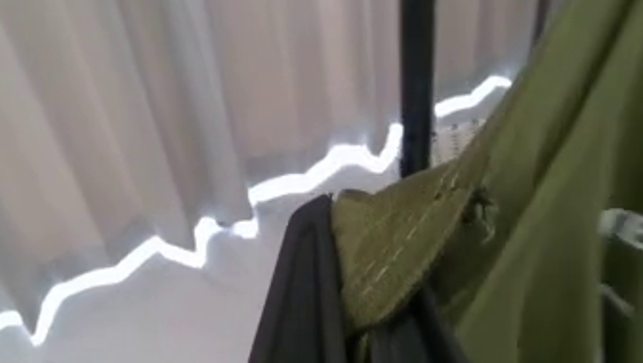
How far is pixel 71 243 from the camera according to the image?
53.09 inches

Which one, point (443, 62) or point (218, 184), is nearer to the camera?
point (218, 184)

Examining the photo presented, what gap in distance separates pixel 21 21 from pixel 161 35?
262 mm

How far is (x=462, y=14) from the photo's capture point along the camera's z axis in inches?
68.97

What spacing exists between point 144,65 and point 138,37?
0.187 feet

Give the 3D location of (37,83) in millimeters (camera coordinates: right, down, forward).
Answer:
(-530, -184, 1155)

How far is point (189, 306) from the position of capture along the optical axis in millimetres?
1359

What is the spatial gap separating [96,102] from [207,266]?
0.45 meters

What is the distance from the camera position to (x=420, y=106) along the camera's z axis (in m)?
0.83

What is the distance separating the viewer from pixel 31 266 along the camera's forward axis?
130.1cm

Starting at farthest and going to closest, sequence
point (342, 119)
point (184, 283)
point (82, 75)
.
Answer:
point (342, 119) → point (184, 283) → point (82, 75)

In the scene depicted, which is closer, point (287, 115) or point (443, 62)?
point (287, 115)

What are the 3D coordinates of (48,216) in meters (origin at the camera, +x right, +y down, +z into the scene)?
(-0.575, 0.074, 1.288)

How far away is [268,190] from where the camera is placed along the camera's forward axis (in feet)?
5.24

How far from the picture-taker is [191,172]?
56.00 inches

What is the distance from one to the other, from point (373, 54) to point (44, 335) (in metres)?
1.02

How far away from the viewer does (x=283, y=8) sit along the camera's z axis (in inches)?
55.29

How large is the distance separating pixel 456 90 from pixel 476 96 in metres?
0.09

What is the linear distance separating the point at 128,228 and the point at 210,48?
17.81 inches

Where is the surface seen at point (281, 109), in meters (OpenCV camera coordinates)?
(-0.095, -0.171, 1.524)

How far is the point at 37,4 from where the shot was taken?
1.10 m

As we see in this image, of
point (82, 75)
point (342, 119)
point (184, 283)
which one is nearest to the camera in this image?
point (82, 75)
